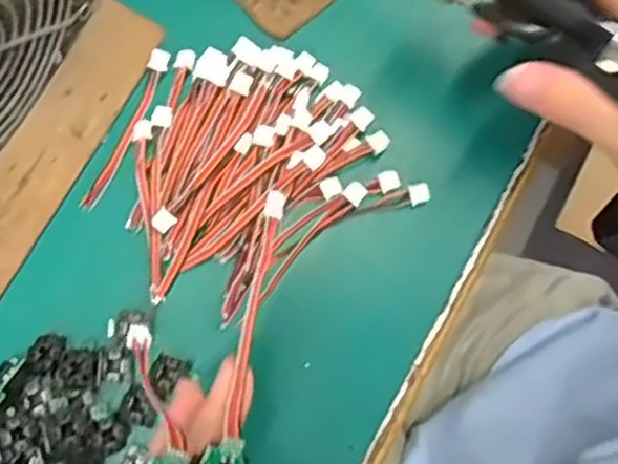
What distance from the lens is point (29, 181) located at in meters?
0.290

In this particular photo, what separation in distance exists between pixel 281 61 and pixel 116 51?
0.241ft

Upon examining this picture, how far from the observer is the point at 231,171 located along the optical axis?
0.291 m

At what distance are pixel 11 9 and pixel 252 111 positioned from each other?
0.333 feet

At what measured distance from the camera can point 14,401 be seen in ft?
0.888

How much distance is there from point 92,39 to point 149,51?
27mm

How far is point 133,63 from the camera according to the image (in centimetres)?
30.0

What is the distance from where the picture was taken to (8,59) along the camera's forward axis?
260 millimetres

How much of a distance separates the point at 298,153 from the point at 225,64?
0.050m

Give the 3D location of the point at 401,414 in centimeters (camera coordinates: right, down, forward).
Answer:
(3.4, 6.9, 29.2)

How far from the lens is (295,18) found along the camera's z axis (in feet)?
1.031

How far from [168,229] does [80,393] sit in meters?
0.071

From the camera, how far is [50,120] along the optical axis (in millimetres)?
294

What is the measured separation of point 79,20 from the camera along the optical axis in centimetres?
29.6

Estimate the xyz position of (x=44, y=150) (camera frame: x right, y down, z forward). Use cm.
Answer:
(-11.3, -3.5, 29.2)

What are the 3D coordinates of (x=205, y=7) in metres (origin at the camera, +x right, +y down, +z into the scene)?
(-0.048, -0.102, 0.310)

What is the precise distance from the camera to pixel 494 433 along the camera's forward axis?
0.422 meters
